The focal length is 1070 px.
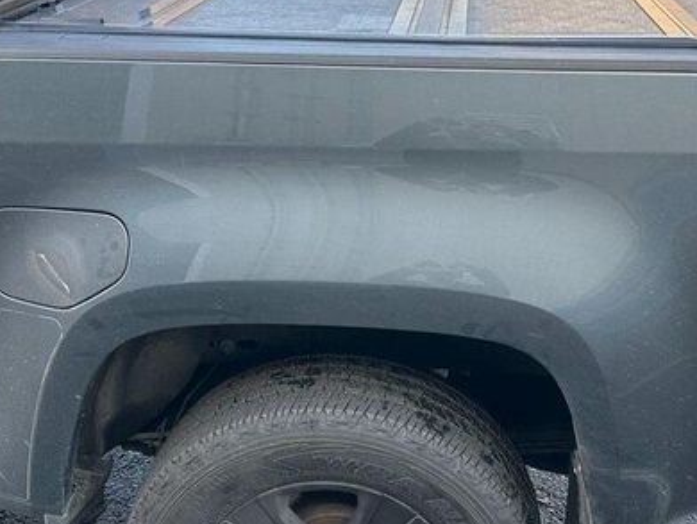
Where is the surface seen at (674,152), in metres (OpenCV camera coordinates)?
(0.57, -0.19, 1.86)

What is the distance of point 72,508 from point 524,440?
104 centimetres

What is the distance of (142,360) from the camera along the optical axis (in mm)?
2357

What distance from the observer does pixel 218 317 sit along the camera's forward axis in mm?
2030

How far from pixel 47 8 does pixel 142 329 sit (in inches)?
30.7

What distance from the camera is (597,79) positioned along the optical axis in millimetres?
1858

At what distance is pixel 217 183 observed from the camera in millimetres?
1966

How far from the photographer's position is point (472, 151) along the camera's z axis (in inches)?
75.0

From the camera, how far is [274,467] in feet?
6.98

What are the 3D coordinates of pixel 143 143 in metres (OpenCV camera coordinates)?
(-0.37, -0.21, 1.95)

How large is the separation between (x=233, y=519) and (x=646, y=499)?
829 millimetres

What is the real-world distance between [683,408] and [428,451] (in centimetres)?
49

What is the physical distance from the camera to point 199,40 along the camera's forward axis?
6.59 ft

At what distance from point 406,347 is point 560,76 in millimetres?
716

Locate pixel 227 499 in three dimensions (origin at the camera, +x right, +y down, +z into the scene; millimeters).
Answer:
(-239, 474, 2178)

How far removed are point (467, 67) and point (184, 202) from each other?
0.57 m

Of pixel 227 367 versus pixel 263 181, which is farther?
pixel 227 367

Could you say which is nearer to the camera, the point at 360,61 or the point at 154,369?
the point at 360,61

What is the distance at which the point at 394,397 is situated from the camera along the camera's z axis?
2138 millimetres

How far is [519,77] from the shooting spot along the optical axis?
1870 millimetres
